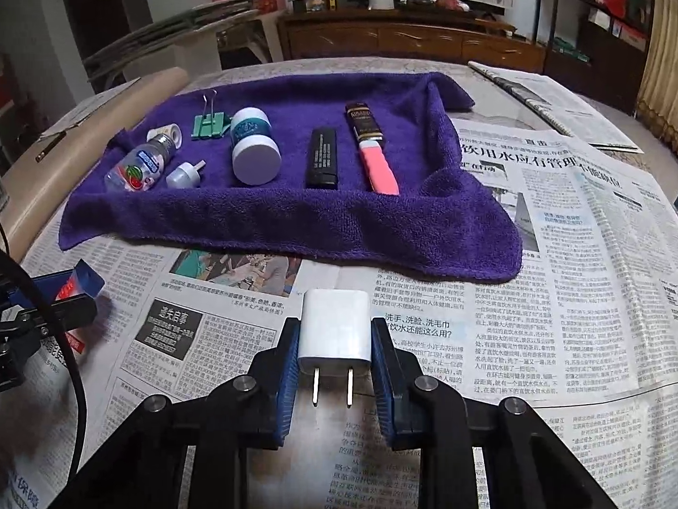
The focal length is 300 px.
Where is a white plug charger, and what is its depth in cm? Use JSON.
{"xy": [335, 333], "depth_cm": 10.4}
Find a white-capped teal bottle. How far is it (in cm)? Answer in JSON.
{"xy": [255, 149], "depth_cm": 19.2}
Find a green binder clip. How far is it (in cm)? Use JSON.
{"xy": [207, 121], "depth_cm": 27.6}
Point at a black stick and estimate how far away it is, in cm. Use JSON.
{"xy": [322, 159], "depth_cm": 20.9}
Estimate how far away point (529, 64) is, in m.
1.385
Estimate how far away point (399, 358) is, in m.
0.093
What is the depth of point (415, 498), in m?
0.089
